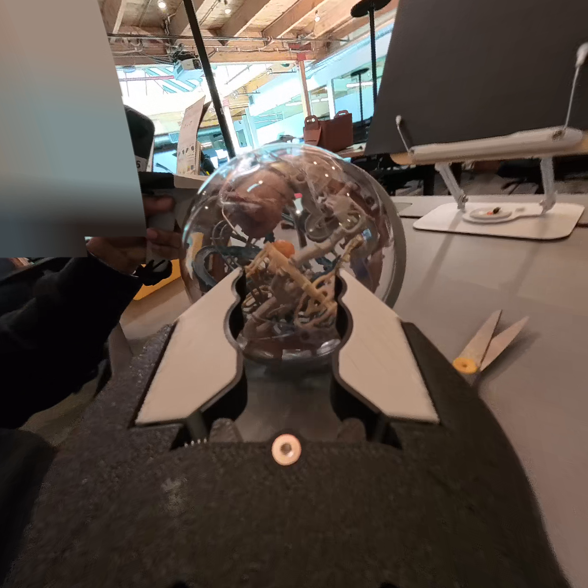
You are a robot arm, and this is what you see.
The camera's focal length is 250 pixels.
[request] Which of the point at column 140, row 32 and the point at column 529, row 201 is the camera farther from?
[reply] point at column 140, row 32
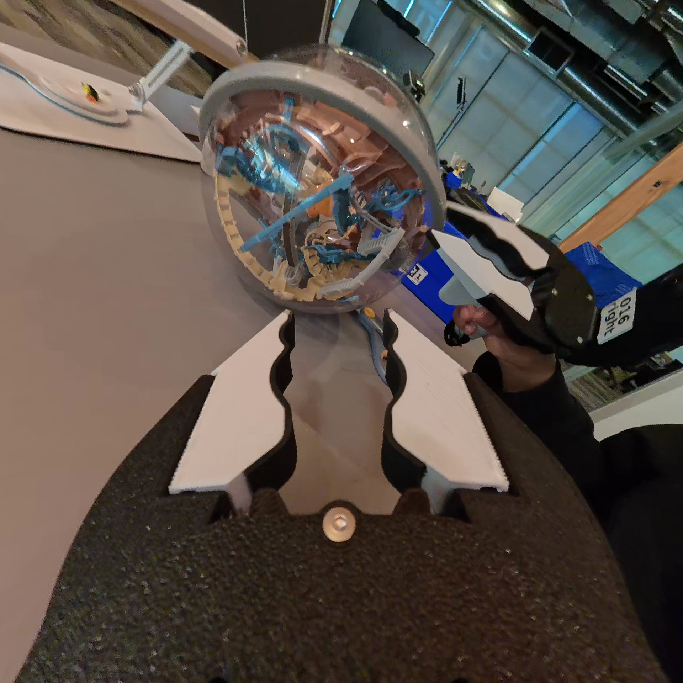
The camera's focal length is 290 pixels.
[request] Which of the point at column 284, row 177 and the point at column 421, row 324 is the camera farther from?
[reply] point at column 421, row 324
